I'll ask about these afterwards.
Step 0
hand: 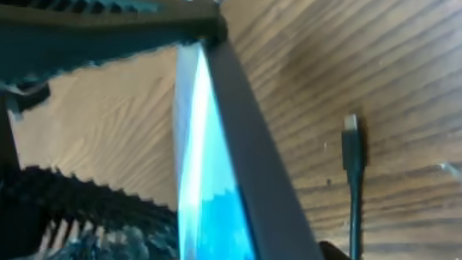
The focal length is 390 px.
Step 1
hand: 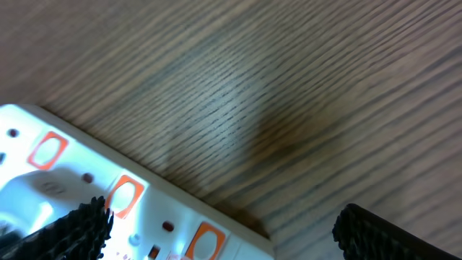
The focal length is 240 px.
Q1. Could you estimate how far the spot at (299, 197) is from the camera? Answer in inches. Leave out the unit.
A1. 6.0

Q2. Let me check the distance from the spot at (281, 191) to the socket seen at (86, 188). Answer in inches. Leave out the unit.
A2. 4.7

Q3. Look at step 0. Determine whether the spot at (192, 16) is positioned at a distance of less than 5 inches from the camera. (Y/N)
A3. Y

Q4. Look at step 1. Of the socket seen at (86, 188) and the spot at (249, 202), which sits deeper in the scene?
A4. spot at (249, 202)

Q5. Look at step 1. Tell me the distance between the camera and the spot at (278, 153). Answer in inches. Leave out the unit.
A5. 6.0

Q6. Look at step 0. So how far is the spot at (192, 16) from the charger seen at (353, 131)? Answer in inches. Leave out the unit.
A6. 4.9

